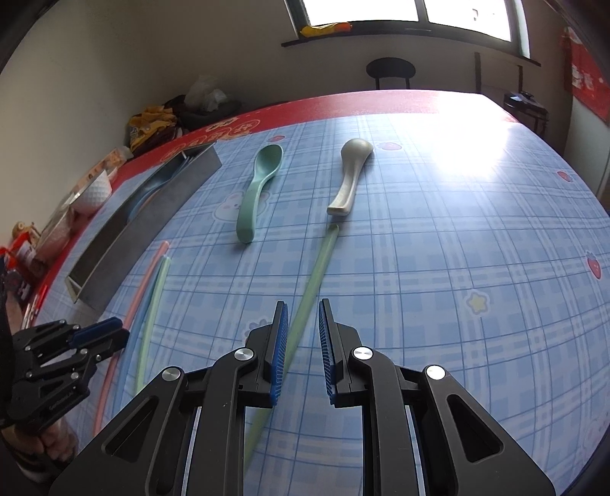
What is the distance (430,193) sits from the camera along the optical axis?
18.2 centimetres

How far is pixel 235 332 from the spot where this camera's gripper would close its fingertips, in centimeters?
4.9

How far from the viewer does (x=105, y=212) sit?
15.94 inches

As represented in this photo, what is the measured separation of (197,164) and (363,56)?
1132 mm

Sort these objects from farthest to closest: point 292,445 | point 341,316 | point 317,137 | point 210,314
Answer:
point 317,137 > point 210,314 > point 341,316 > point 292,445

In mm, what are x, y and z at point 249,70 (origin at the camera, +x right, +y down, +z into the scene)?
(-274, -992, 973)

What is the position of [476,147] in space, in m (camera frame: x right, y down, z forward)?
(0.226, -0.136, 0.216)

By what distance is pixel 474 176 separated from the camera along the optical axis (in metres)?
0.184

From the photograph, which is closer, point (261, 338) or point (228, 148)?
point (261, 338)

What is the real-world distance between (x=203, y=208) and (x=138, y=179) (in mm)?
366

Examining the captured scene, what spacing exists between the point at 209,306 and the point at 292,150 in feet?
0.763

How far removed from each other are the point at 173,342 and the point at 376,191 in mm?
210

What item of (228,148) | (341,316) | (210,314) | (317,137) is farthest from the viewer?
(228,148)

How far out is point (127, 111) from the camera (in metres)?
0.803

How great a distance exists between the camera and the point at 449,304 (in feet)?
0.390

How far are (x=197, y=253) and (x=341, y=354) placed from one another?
17.3cm

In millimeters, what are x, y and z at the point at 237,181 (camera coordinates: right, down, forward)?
(-79, -90, 279)

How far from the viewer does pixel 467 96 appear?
1.176 feet

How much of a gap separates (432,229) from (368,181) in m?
0.083

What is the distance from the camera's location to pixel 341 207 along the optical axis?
17.0cm

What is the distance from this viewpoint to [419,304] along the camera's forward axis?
126 mm

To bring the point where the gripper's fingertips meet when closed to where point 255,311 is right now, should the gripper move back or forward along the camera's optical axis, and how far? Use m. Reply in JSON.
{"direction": "forward", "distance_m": 0.023}

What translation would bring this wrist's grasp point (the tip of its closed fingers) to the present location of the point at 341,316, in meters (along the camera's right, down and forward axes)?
(0.023, 0.001, 0.006)

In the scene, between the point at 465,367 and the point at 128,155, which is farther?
the point at 128,155

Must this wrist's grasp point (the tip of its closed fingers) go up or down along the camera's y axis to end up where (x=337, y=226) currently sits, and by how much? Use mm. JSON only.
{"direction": "up", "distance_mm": 57}

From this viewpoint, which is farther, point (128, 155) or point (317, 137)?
point (128, 155)

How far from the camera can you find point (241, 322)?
0.488 ft
